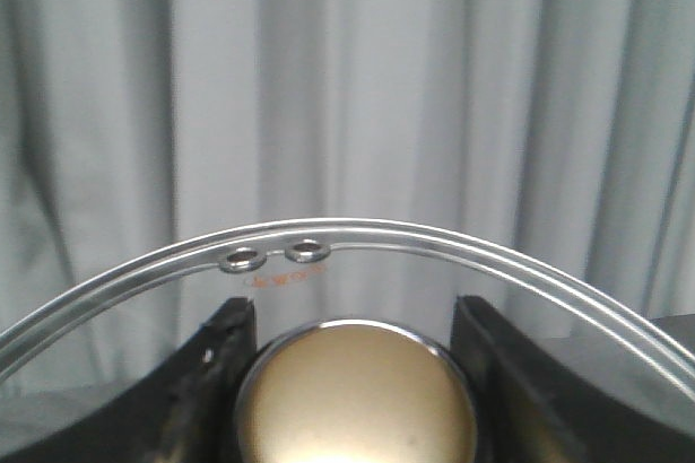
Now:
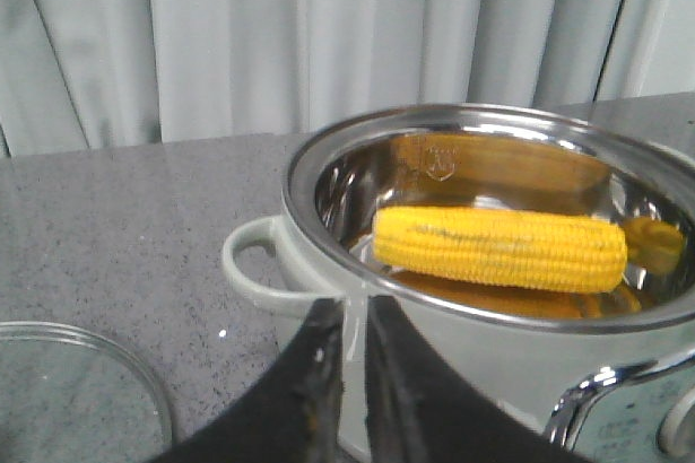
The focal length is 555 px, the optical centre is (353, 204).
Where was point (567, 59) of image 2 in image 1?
[607, 273]
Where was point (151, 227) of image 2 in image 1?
out of view
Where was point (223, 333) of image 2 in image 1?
out of view
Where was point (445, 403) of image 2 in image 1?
on the gripper
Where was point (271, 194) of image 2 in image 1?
out of view
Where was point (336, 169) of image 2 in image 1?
out of view
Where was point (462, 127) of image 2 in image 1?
hidden
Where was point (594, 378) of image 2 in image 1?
out of view
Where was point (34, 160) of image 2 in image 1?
[32, 401]
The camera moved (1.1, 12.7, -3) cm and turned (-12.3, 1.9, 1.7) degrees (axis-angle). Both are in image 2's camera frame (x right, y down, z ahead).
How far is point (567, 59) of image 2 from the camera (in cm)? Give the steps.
Match in image 1: (607, 273)
Lens distortion: small
With the camera's turn undone = (607, 273) rotated by (12.3, -1.9, -1.7) degrees = (585, 146)
Disparity in y = 146 - 59 = 87 px
Pixels from centre = 146 - 204 = -58 px
Depth = (focal length * move down - pixels from centre * move ahead) / disparity = (555 * 12.7 - (-58) * (-3)) / 87 = (7048.5 - 174) / 87 = 6874.5 / 87 = 79.0 cm
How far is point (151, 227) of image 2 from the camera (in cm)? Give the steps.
Match in image 1: out of view, so can't triangulate
Depth: about 49.6 cm
